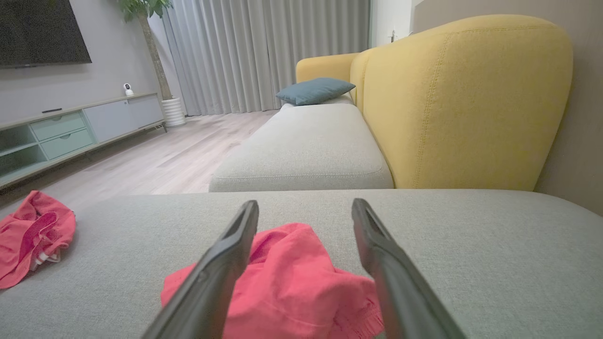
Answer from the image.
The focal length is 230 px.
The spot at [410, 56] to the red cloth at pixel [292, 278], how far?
25.1 in or so.
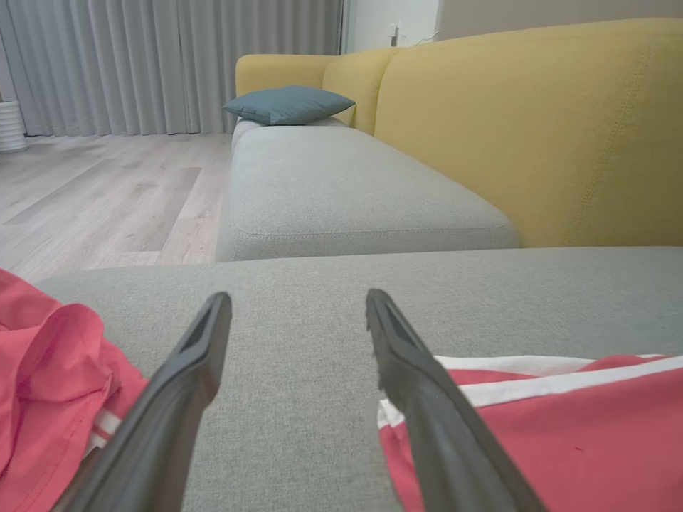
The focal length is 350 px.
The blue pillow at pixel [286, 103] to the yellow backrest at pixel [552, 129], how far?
47.1 in or so.
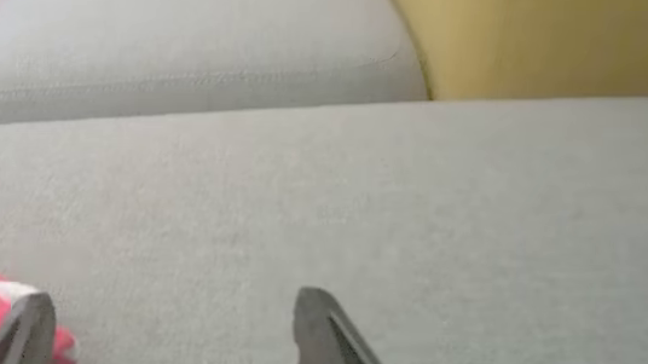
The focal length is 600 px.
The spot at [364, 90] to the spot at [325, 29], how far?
3.5 in or so.
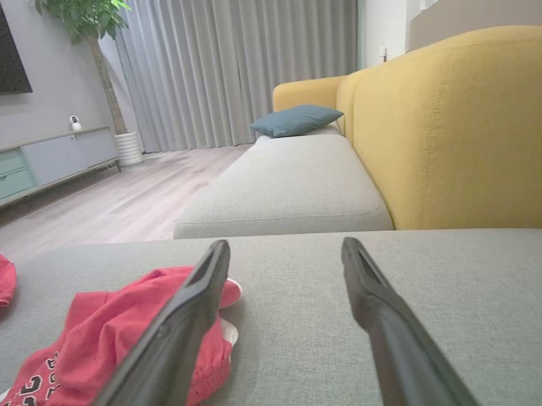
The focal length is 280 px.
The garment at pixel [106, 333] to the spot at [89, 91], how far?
148.0 in or so.
